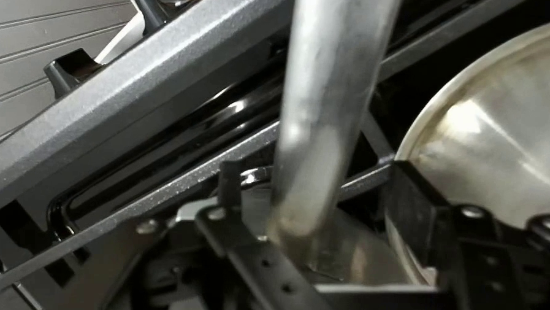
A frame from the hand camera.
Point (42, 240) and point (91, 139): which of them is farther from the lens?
point (42, 240)

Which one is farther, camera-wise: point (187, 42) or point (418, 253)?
point (187, 42)

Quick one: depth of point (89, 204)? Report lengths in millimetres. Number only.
323

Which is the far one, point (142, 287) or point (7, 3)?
point (7, 3)

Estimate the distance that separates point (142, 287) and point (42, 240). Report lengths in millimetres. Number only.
282

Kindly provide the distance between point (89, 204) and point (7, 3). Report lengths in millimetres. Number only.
491

